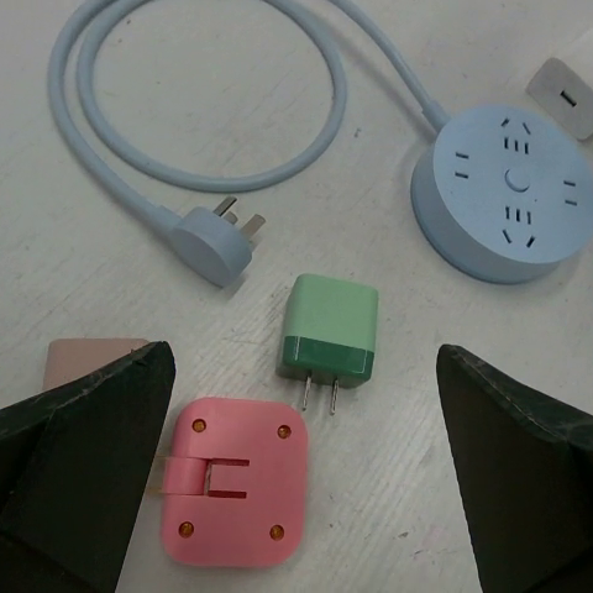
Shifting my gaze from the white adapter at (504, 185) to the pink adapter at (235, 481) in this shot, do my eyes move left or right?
left
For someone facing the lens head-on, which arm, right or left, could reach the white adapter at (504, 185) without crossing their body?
left
